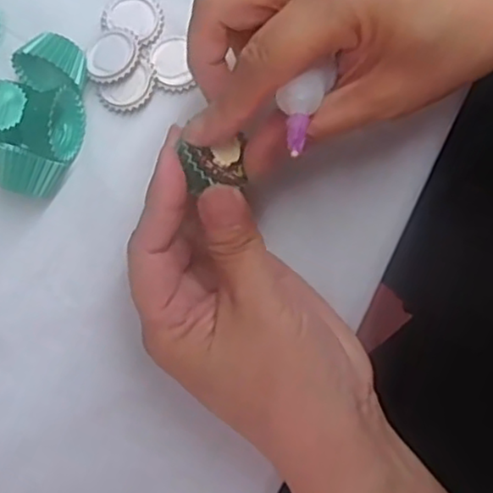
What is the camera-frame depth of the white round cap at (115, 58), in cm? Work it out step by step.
Edges: (112, 30), (112, 84)
True size parallel to the image plane ≈ 2.5 cm
Apparent size = 84 - 30 = 54 px
Focal length ≈ 670 px
Depth = focal length × true size / apparent size = 670 × 2.5 / 54 = 31.0 cm
